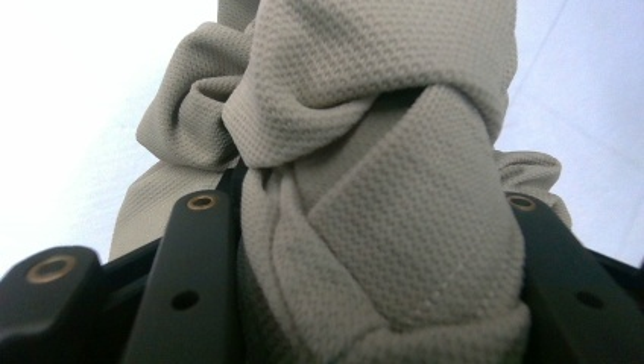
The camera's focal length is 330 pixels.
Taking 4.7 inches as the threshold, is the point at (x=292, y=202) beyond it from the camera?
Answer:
nope
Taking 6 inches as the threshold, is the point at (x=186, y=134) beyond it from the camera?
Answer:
nope
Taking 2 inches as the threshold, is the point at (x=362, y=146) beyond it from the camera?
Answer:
yep
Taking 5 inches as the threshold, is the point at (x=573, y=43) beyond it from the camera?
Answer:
yep
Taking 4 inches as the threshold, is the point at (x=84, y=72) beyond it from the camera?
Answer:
yep
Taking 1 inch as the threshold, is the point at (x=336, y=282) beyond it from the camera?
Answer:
yep
